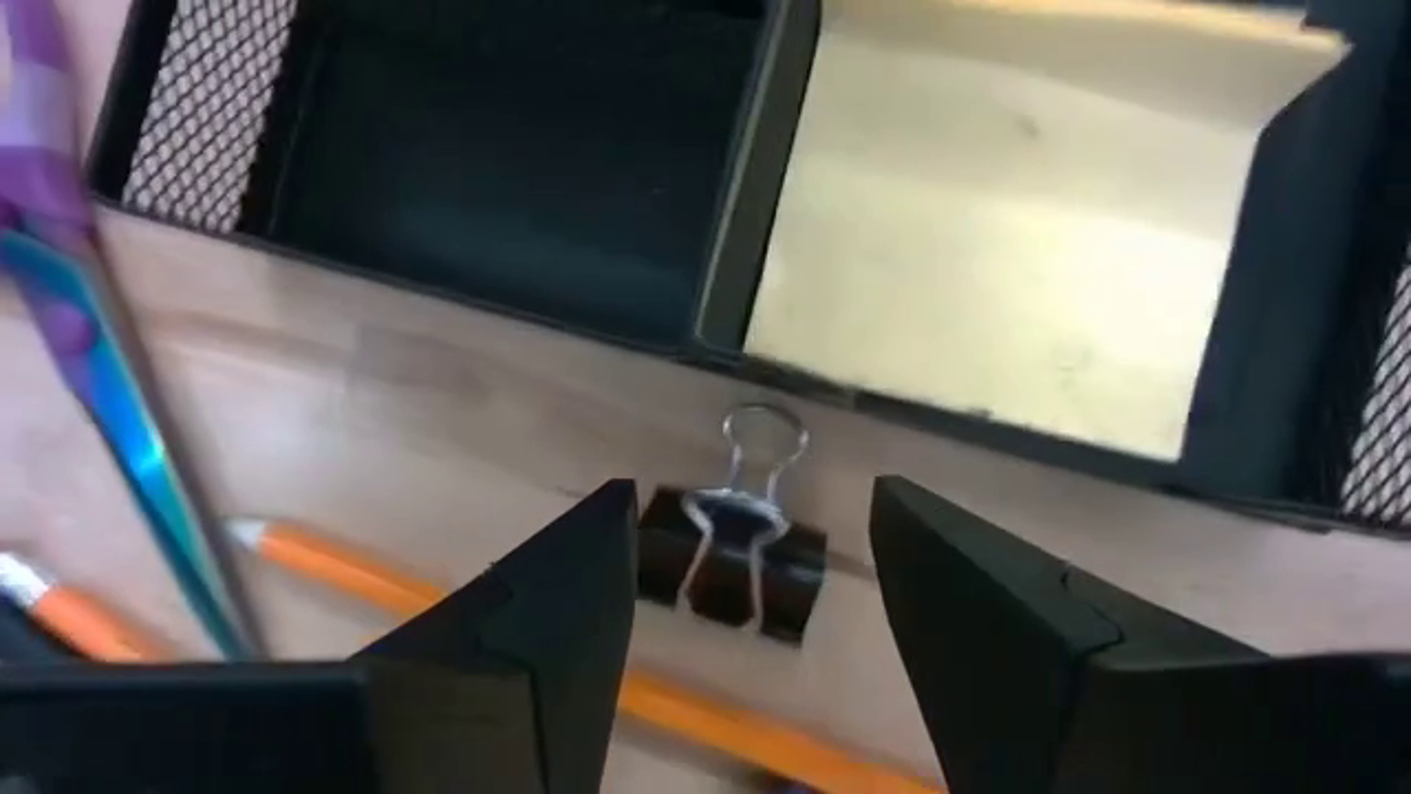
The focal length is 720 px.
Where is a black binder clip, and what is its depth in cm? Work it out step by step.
Pixel: (733, 561)
Edge pixels: (712, 618), (773, 406)
Apparent size = sqrt((773 - 712)**2 + (618 - 406)**2) = 221 px
Real size ~ 4.1 cm
Distance from the camera = focal length * real size / apparent size = 720 * 4.1 / 221 = 13.4 cm
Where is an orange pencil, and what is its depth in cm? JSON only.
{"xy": [669, 706], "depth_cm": 13.4}
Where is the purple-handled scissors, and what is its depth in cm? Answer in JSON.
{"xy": [51, 261], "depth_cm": 15.4}
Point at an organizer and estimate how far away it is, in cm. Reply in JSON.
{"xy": [512, 155], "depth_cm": 14.3}
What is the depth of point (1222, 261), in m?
0.12
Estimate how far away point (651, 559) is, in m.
0.13
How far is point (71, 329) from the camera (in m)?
0.15
